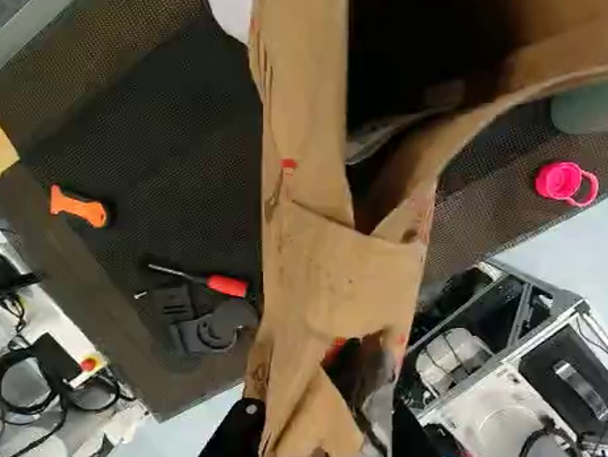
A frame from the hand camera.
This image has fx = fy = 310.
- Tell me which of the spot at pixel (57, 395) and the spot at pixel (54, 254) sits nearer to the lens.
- That would be the spot at pixel (54, 254).
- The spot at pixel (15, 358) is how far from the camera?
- About 73.2 cm.
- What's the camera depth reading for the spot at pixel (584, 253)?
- 104.9 cm, roughly.
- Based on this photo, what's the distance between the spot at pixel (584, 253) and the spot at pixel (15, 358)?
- I get 172.8 cm.
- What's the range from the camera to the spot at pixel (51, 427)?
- Around 65.0 cm.
